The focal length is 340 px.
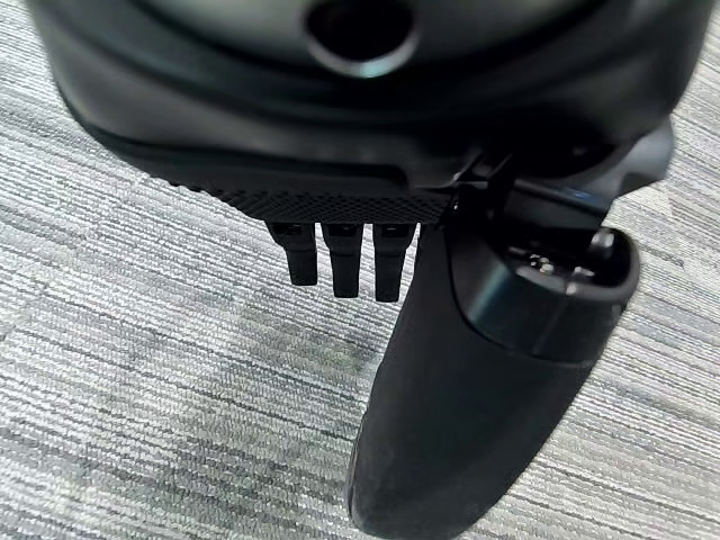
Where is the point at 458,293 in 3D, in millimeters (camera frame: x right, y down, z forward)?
(16, 2, 67)

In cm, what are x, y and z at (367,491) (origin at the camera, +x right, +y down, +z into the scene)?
(-0.2, 6.3, 10.3)

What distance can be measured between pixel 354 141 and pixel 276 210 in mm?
35

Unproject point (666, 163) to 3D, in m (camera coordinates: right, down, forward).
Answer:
(0.054, -0.022, 0.063)

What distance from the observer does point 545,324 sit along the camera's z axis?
61 millimetres

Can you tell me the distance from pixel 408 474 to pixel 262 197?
78 mm

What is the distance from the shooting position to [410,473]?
8.9cm

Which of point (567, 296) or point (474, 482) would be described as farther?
point (474, 482)

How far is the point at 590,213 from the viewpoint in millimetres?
61

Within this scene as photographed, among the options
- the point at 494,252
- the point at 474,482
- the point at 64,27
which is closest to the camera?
the point at 64,27

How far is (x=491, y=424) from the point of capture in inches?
2.91

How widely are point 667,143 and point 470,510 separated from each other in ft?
0.316

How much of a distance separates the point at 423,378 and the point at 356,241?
72 mm

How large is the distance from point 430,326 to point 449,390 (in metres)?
0.014

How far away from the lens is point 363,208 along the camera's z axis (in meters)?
0.079

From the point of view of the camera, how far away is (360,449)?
103mm

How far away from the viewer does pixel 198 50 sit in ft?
0.145

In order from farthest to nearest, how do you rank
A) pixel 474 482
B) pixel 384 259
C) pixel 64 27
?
pixel 384 259 → pixel 474 482 → pixel 64 27

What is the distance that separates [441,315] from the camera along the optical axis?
7.1 cm

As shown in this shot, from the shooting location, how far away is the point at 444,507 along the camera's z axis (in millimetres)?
93

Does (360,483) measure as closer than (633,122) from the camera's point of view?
No

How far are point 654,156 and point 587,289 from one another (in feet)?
0.090

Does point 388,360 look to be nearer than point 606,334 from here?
No
